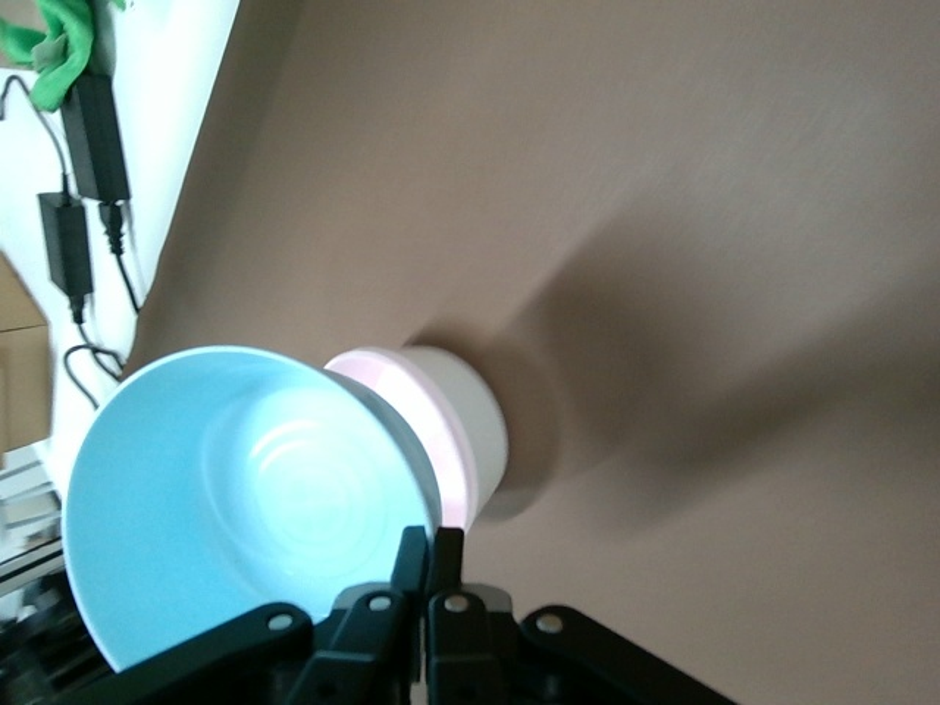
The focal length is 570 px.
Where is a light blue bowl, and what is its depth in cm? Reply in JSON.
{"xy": [246, 478], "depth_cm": 20.3}
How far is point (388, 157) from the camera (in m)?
0.318
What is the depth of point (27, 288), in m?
0.865
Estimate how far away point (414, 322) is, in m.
0.339
